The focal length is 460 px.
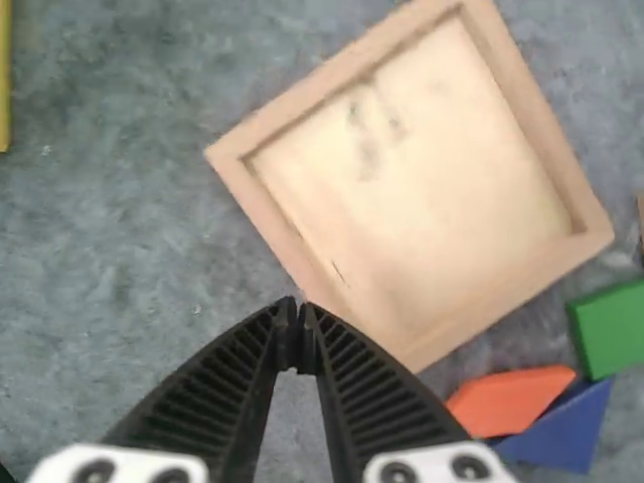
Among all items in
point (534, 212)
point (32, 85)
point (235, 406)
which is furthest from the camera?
point (534, 212)

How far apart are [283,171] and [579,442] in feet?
0.60

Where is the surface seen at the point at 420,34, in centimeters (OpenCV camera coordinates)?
(4.1, -8.2, 18.5)

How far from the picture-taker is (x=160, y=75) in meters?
0.18

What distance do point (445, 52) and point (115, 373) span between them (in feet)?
0.63

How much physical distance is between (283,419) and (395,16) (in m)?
0.18

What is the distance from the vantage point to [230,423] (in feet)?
0.28

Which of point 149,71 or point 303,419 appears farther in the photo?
point 303,419

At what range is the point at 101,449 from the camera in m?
0.07

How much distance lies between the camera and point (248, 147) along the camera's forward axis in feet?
0.60

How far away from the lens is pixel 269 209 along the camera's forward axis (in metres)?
0.18

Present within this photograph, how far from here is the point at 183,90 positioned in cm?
18.2

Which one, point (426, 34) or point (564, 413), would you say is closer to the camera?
point (426, 34)

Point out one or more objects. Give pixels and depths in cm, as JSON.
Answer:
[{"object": "empty tray", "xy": [342, 82], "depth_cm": 18.4}]

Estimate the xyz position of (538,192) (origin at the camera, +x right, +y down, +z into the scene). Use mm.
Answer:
(95, -19, 197)

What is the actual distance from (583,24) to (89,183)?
214mm

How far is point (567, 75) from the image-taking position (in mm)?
195

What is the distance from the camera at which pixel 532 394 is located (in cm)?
20.6
